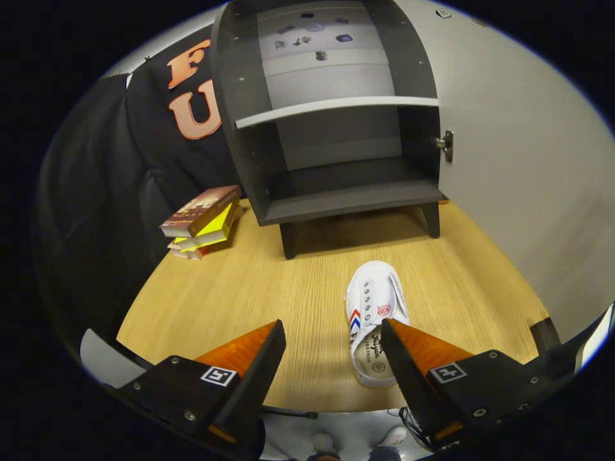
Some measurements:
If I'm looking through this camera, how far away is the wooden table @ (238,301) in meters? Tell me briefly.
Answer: It's about 0.401 m away.
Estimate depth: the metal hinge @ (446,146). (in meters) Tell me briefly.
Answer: 0.273 m, roughly.
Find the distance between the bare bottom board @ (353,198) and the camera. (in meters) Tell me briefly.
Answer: The camera is 0.406 m from the bare bottom board @ (353,198).
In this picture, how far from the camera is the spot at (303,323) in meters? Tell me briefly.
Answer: Roughly 0.326 m.
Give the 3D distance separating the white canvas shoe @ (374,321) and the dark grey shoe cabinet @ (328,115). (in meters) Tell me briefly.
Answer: Estimated: 0.615 m.
